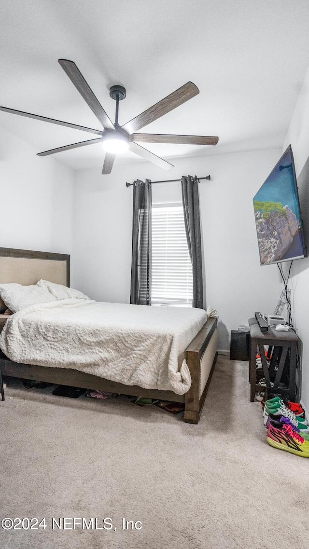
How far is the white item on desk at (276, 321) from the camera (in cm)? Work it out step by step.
Edges: (267, 321), (285, 319)
Actual size ≈ 18.1 cm
Apparent size = sqrt((285 - 267)^2 + (321 - 319)^2) = 18 px
Focal length ≈ 290 px
Distance from the camera = focal length * actual size / apparent size = 290 * 18.1 / 18 = 291.6 cm
